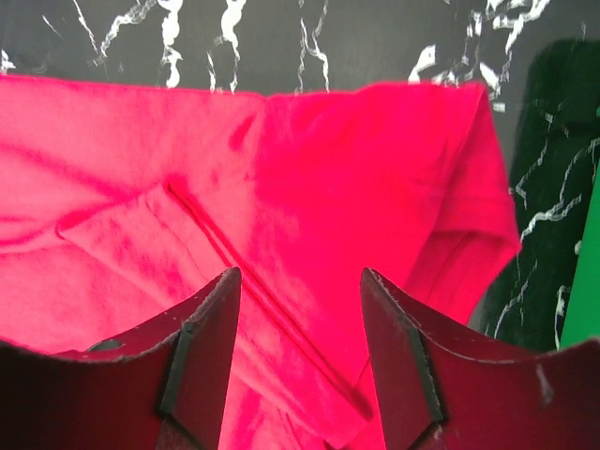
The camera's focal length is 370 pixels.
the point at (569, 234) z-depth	0.188 metres.
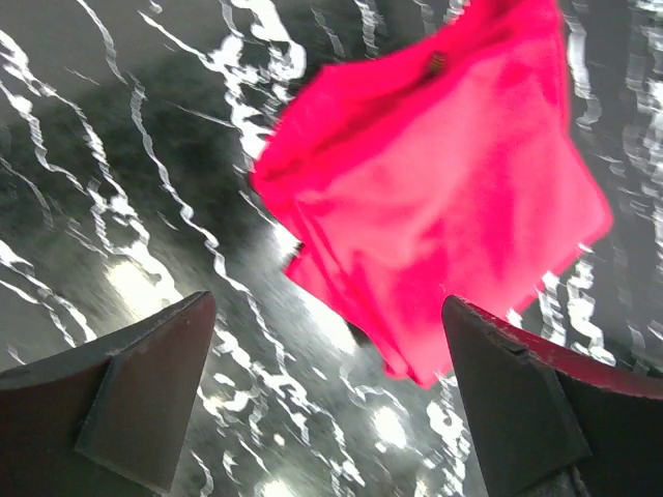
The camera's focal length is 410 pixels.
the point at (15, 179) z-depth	0.216 metres.
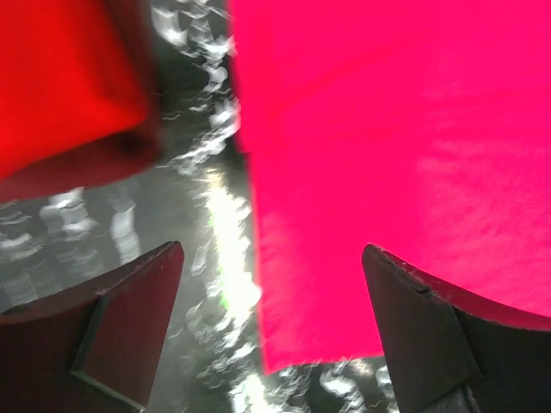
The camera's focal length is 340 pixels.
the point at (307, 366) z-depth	0.324 metres.
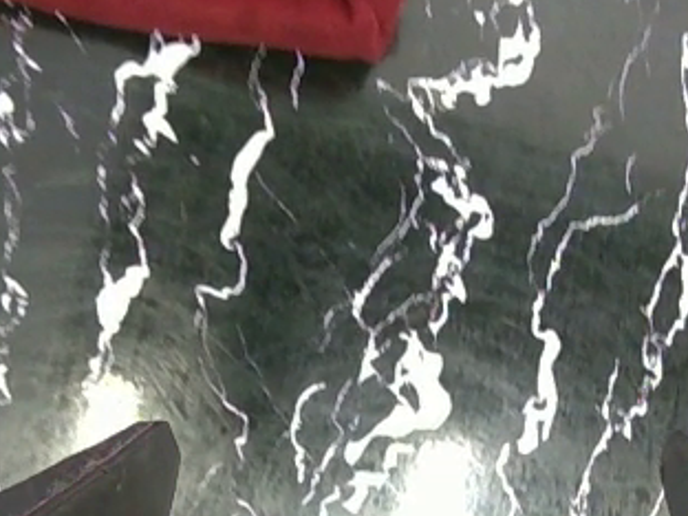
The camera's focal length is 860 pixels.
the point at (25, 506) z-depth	0.105 metres.
